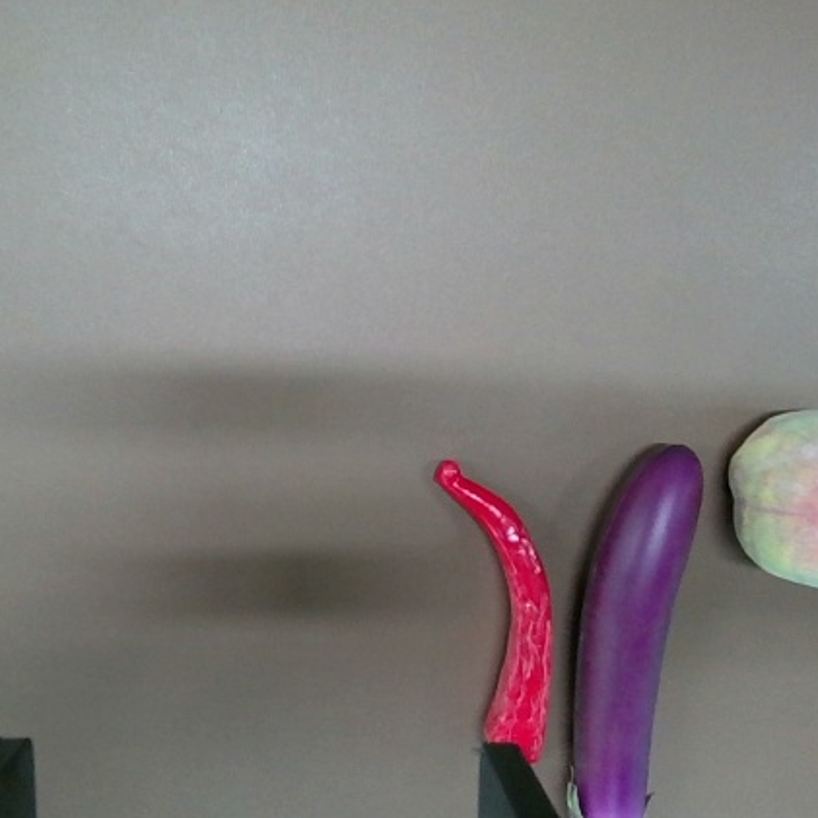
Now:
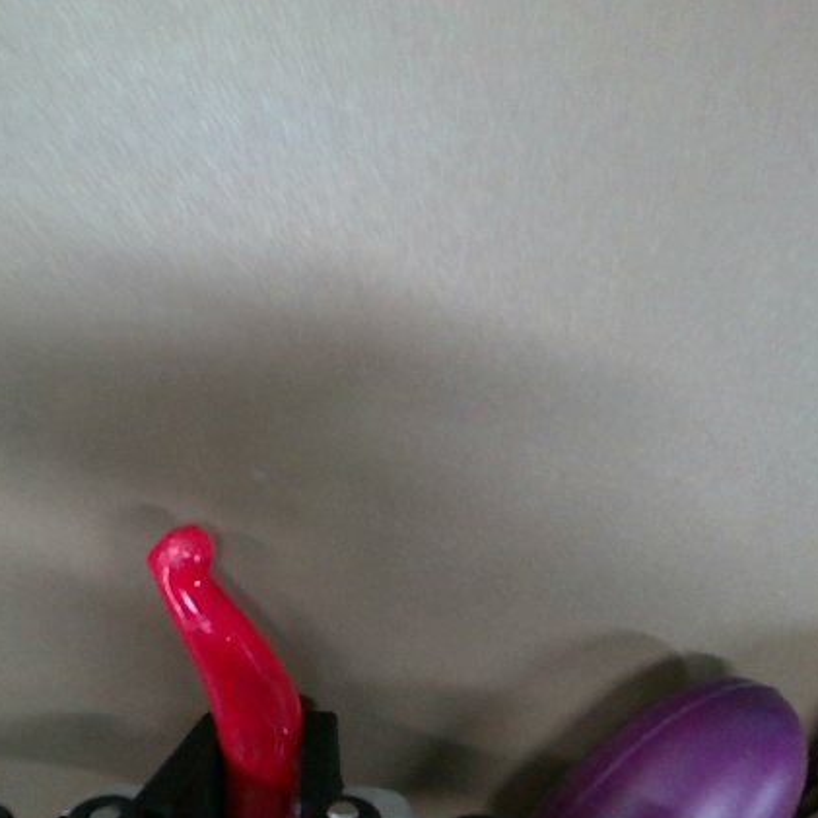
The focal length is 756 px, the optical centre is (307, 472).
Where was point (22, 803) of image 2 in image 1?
[380, 591]
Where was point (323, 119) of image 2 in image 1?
[431, 282]
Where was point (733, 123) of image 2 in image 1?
[587, 229]
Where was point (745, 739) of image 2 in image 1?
[671, 466]
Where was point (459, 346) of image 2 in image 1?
[507, 347]
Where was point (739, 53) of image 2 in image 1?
[580, 204]
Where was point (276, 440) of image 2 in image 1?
[446, 406]
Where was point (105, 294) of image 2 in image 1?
[368, 371]
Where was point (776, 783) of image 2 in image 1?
[688, 480]
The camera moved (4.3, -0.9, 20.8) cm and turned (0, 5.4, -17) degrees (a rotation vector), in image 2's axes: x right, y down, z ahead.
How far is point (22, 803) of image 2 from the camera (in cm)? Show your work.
Match in image 1: (380, 591)
Lens distortion: small
With the camera's turn undone = (380, 591) rotated by (0, -5.4, 17) degrees = (272, 596)
Shift in x = 272 - 22 = 250 px
Pixels from centre = 272 - 307 = -35 px
Depth = (focal length * move right - pixels from centre * move ahead) / shift = (756 * 4.3 - (-35) * 20.8) / 250 = (3250.8 - (-728)) / 250 = 3978.8 / 250 = 15.9 cm
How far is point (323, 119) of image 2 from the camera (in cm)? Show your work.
Match in image 1: (431, 282)
Lens distortion: small
With the camera's turn undone = (431, 282) rotated by (0, -5.4, 17) degrees = (409, 318)
Shift in y = 318 - 119 = 199 px
Pixels from centre = 318 - 472 = -154 px
Depth = (focal length * move down - pixels from centre * move ahead) / shift = (756 * (-0.9) - (-154) * 20.8) / 199 = (-680.4 - (-3203.2)) / 199 = 2522.8 / 199 = 12.7 cm
